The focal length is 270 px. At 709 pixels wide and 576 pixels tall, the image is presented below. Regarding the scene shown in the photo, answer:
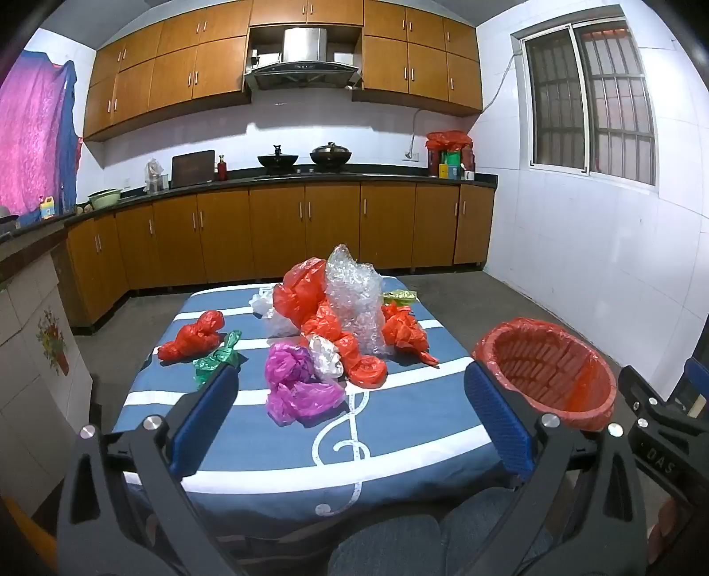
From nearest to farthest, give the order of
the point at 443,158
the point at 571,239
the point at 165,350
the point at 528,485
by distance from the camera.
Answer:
the point at 528,485 → the point at 165,350 → the point at 571,239 → the point at 443,158

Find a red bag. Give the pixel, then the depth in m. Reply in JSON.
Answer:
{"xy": [550, 367], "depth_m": 0.472}

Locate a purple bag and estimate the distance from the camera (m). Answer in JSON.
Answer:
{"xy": [297, 383], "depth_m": 0.321}

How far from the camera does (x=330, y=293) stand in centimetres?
44.0

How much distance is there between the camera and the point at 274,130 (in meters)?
1.930

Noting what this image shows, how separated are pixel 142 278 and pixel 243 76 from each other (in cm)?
168.0

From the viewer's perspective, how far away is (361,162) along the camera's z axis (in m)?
2.195

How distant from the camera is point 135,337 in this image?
120.5 centimetres

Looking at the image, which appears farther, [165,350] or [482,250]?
[482,250]

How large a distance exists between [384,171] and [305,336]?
219.8cm

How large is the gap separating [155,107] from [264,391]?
2.280 m

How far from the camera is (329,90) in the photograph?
6.166 feet

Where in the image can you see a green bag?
(217,356)

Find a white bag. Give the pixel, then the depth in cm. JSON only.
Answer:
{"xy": [325, 354], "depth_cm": 36.3}

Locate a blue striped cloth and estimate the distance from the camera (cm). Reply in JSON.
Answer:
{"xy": [248, 469], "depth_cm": 22.3}

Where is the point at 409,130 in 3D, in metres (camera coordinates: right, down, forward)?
(0.506, -1.464, 2.153)

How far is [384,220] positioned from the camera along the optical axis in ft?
6.196

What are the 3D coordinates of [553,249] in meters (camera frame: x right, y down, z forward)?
(1.335, -0.272, 1.453)

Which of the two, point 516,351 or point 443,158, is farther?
point 443,158

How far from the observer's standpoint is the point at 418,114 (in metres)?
2.104

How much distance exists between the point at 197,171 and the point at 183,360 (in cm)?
211.3

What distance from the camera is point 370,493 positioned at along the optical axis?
0.710ft
